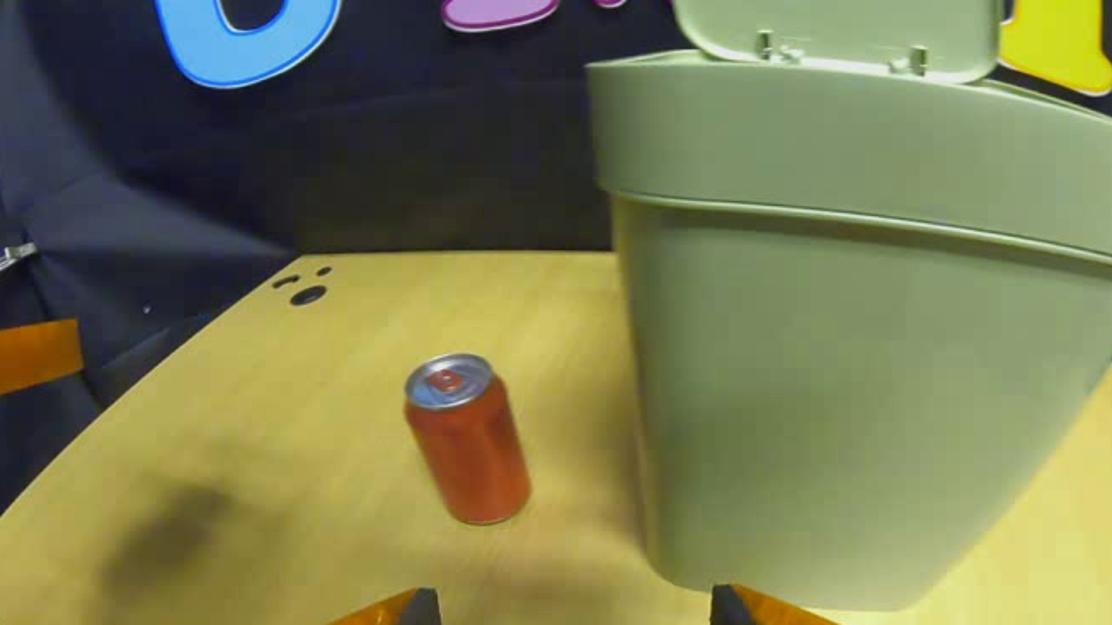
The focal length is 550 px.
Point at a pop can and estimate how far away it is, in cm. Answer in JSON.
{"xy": [467, 438], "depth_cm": 30.0}
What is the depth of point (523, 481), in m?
0.348
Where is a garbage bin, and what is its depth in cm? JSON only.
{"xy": [840, 338], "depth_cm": 15.1}
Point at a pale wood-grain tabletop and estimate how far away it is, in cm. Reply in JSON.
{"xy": [295, 493], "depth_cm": 39.0}
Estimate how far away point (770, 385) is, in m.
0.173
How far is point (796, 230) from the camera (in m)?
0.135
